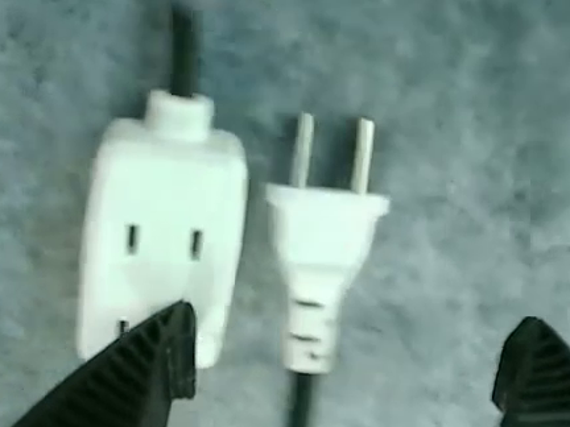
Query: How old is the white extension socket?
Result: I can't tell its age from the photo.
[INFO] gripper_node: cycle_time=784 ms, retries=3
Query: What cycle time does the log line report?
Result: The log line reports a cycle time of 784 ms.
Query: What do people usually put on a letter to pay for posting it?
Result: A postage stamp
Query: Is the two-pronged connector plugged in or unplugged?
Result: Unplugged
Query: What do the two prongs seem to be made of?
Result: The prongs seem to be made of metal.
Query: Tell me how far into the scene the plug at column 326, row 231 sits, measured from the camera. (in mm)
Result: about 119 mm
